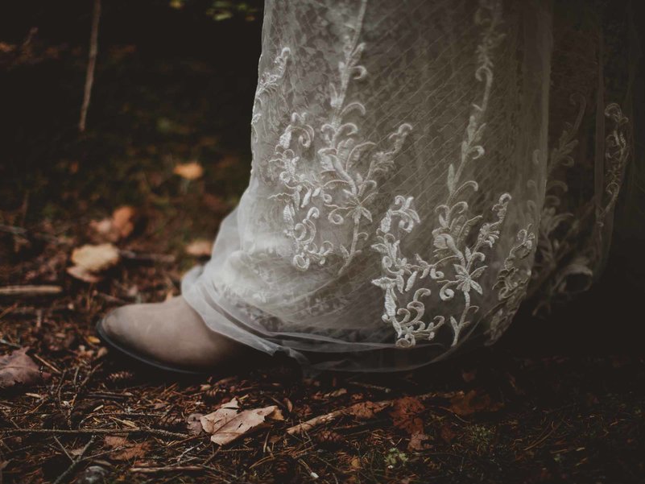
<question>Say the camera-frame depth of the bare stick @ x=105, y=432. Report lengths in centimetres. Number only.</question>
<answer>47.3</answer>
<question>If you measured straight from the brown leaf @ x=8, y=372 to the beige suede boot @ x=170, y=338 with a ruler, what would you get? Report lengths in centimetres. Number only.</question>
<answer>14.2</answer>
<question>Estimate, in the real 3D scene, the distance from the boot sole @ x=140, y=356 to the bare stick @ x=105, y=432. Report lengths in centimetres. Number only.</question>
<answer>9.1</answer>
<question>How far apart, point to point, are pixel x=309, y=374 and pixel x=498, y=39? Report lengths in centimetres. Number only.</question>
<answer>31.6</answer>
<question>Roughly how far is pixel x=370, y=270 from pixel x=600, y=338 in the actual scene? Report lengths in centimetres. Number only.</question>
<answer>24.7</answer>
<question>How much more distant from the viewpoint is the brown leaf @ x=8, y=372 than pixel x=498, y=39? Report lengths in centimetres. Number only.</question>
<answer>9.4</answer>
